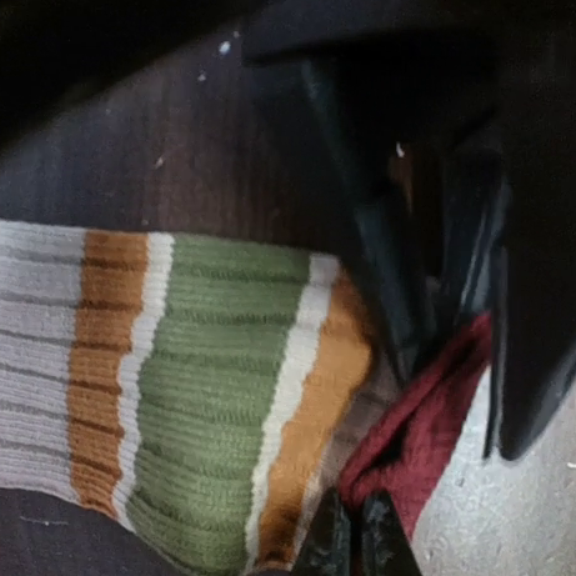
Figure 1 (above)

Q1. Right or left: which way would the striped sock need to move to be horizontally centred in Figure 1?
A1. Right

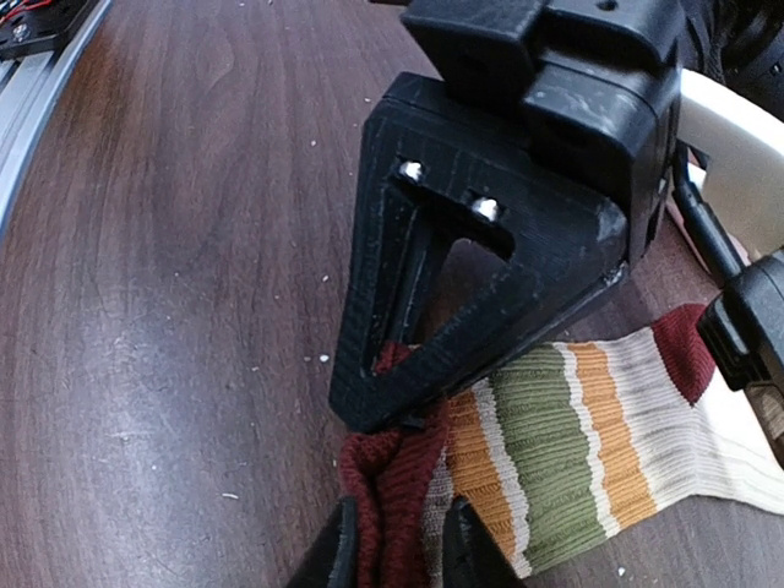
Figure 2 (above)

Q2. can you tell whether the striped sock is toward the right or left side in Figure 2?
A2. Right

